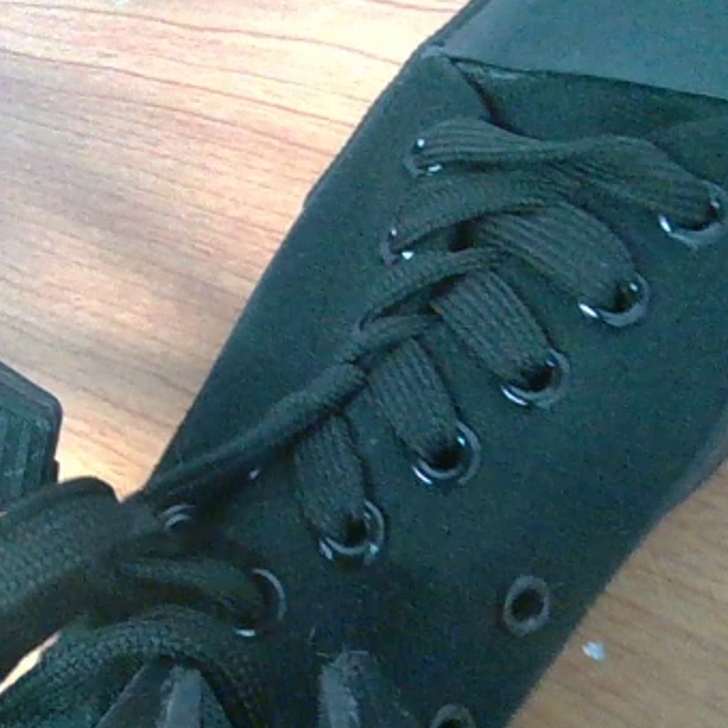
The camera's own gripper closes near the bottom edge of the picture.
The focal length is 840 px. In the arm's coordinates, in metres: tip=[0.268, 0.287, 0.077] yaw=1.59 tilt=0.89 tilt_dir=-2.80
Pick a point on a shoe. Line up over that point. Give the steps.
Shoe: pixel (557, 273)
Going straight down, the gripper lands at: (256, 698)
Gap right in the picture ≈ 0.038 m
Gap up in the picture ≈ 0.056 m
Picture right, in the arm's axes = (cos(yaw), sin(yaw)) = (cos(1.59), sin(1.59)) = (-0.019, 1.000)
Picture up, in the arm's axes = (-sin(yaw), cos(yaw)) = (-1.000, -0.019)
Move = gap right · picture right + gap up · picture up = 0.038 · (-0.019, 1.000) + 0.056 · (-1.000, -0.019) = (-0.057, 0.037) m
Goal = tip + move = (0.268, 0.287) + (-0.057, 0.037) = (0.211, 0.324) m
Distance to move = √((-0.057)² + 0.037²) = 0.068 m
Lined up to begin with (within 0.02 m)? 0.068 ≥ 0.02, so no
